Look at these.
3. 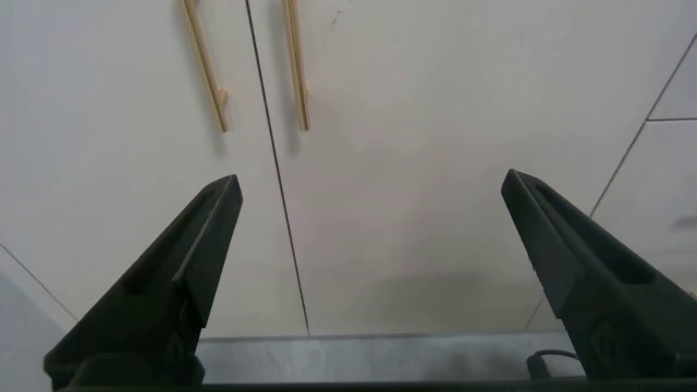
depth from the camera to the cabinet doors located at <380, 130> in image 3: 14.6 in.
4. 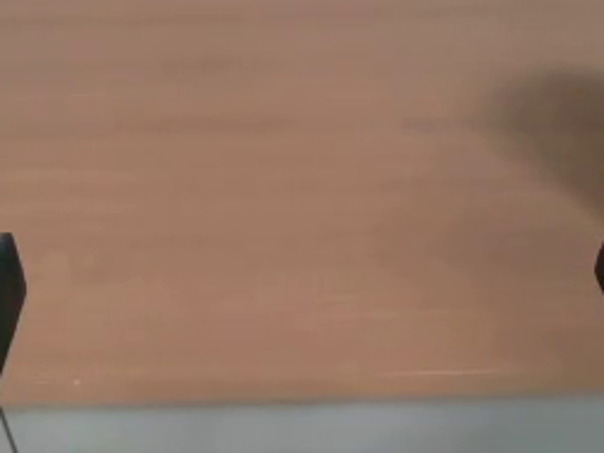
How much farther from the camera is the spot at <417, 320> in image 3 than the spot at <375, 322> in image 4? 8.9 in.
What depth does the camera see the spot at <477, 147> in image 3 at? 15.4 in.
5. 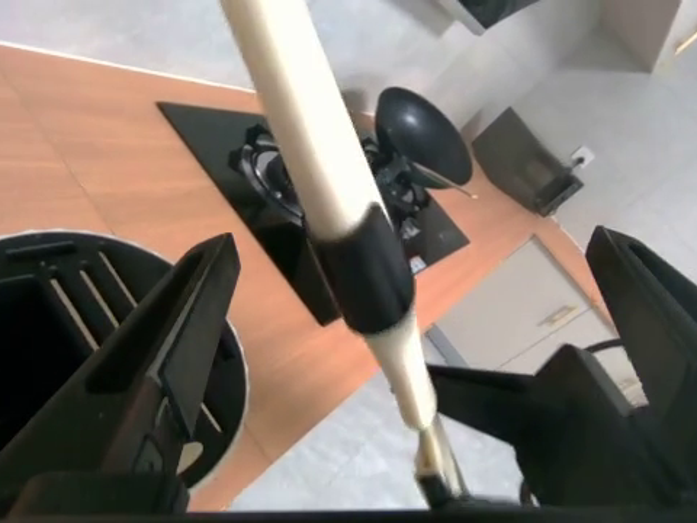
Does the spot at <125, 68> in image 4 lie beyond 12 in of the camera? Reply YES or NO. YES.
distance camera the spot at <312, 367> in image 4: 15.1 in.
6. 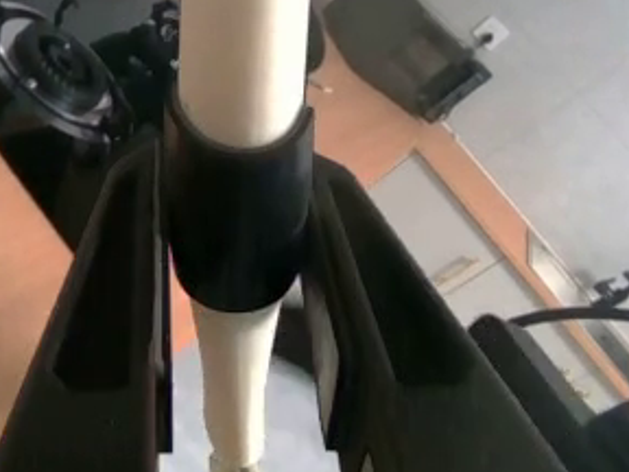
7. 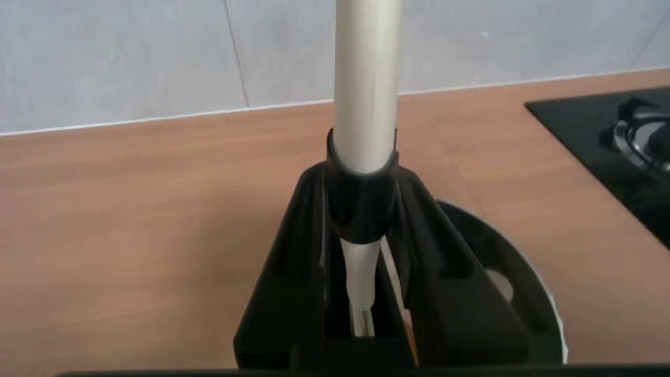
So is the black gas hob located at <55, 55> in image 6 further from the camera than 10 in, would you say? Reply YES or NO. YES.
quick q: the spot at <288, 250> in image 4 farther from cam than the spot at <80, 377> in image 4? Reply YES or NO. YES.
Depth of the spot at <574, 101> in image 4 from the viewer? 24.9 in.
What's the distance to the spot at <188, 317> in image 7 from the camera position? 13.8 in.
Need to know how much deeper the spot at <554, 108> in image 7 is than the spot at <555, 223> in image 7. 4.9 in.
